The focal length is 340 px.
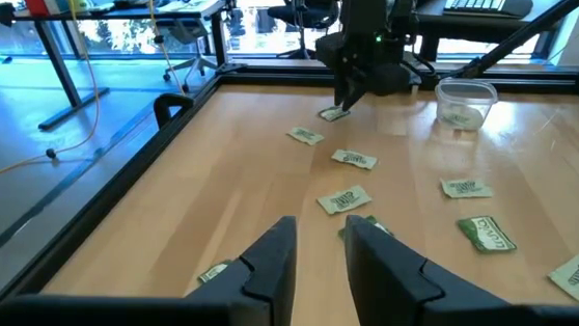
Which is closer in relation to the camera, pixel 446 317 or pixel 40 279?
pixel 446 317

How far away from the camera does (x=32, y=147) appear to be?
2191mm

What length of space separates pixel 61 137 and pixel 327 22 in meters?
2.124

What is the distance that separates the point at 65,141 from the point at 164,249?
235.7 centimetres

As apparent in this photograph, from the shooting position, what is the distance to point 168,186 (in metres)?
0.460

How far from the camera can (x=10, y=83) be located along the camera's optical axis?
10.531ft

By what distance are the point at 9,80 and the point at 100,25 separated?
3.577 feet

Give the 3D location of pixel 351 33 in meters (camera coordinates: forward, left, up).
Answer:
(0.474, -0.085, 0.180)

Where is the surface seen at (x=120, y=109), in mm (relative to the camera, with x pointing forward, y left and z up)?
(2651, 1352, 428)

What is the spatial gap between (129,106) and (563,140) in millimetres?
2816

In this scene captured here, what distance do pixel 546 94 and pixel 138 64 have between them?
12.022ft

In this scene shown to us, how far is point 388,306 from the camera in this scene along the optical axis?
6.9cm

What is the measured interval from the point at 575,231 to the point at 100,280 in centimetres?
50.6

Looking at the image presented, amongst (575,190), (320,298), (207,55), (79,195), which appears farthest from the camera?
(207,55)

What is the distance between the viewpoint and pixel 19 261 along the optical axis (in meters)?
1.396

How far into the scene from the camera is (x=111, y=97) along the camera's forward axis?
9.441 ft

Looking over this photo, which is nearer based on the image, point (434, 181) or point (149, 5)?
point (434, 181)

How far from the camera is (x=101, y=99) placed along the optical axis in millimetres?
2840

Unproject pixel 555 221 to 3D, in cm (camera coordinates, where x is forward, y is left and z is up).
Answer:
(38.0, -29.7, -6.6)

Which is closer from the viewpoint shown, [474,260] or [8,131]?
[474,260]

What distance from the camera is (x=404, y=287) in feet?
0.205

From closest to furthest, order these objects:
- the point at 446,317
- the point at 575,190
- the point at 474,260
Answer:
the point at 446,317
the point at 474,260
the point at 575,190

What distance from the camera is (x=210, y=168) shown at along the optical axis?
1.617 ft
